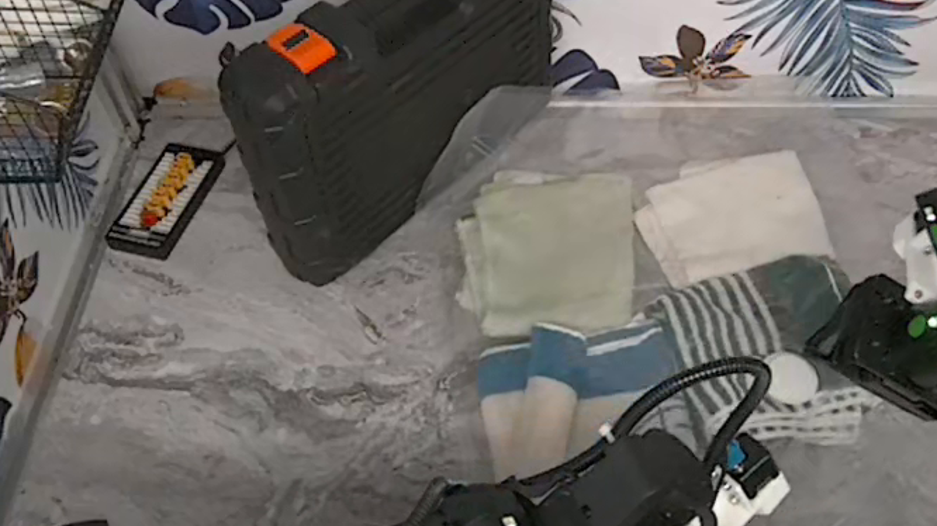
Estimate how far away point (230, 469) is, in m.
0.956
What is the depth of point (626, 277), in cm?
104.4
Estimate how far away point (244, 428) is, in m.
0.980
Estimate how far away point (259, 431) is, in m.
0.976
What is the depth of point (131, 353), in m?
1.030
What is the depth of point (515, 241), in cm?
108.2
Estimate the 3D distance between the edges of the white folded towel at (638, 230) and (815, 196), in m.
0.193
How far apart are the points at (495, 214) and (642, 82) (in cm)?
27.5
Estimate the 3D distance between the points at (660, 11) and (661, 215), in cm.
24.2
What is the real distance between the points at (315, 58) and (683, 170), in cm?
43.3
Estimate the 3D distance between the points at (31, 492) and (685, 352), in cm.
60.4
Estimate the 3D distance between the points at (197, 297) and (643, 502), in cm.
64.2
